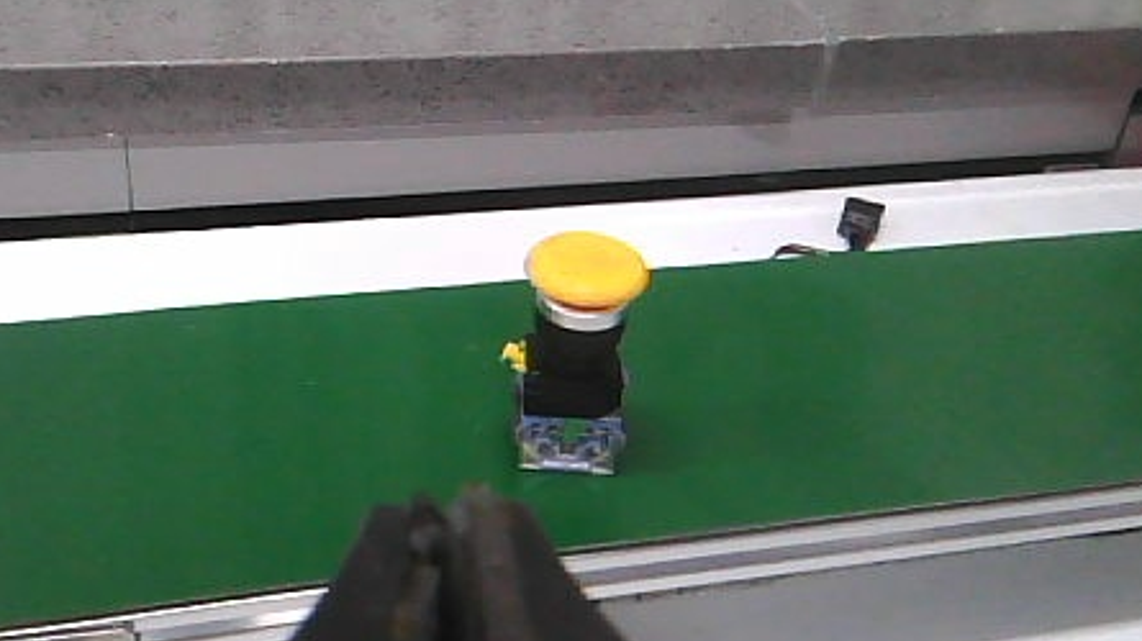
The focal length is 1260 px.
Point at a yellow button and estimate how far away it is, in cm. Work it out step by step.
Pixel: (586, 270)
Endpoints: (527, 270), (647, 270)
Size in pixels = 647 - 527 = 120 px
Actual size ≈ 3.7 cm
Distance from the camera = focal length · actual size / size in pixels = 1260 · 3.7 / 120 = 38.9 cm
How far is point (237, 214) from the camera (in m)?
0.674
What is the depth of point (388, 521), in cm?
11.3
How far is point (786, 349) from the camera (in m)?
0.475
